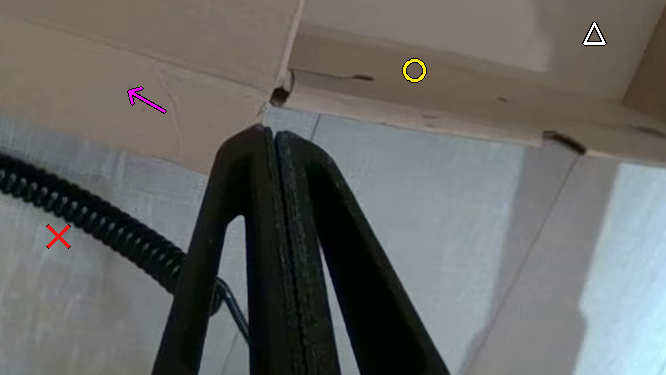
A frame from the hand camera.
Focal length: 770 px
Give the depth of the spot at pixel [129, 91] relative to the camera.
33.2 centimetres
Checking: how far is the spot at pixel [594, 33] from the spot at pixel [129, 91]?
32.4 centimetres
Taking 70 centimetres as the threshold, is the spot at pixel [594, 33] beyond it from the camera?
no
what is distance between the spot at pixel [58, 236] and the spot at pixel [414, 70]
23.5 centimetres
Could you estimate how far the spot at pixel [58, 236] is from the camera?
46.1 centimetres
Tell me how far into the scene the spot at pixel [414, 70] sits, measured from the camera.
42.8 centimetres
